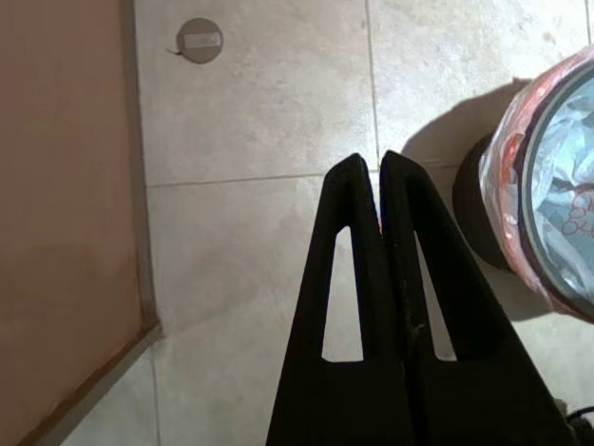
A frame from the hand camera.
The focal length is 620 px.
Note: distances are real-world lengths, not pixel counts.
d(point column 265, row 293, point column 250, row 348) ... 7.4 cm
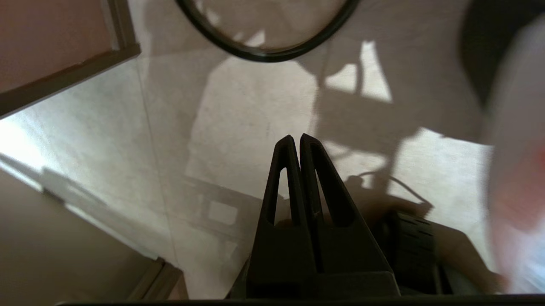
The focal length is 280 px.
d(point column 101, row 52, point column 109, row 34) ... 3.1 cm
